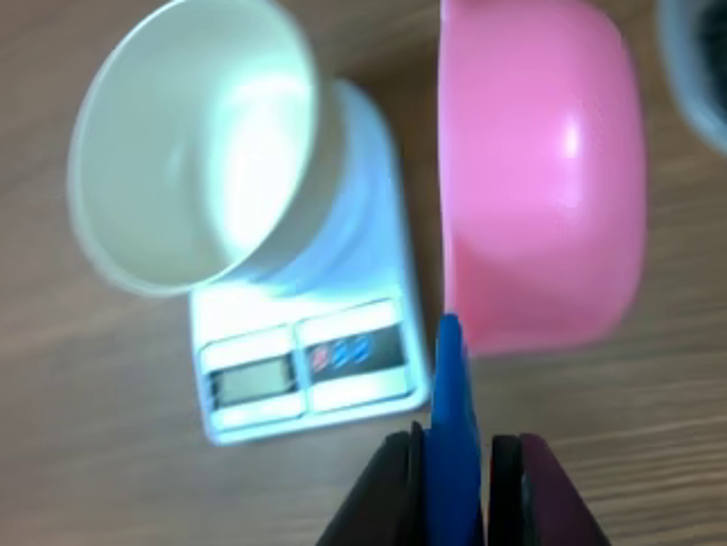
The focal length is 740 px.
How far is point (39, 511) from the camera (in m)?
0.52
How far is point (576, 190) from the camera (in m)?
0.12
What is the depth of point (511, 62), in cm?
11.5
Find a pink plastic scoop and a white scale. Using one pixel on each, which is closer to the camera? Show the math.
Pink plastic scoop: at (538, 111), depth ~ 11.4 cm
White scale: at (308, 341), depth ~ 42.8 cm
Depths: 11.4 < 42.8
Closer: pink plastic scoop
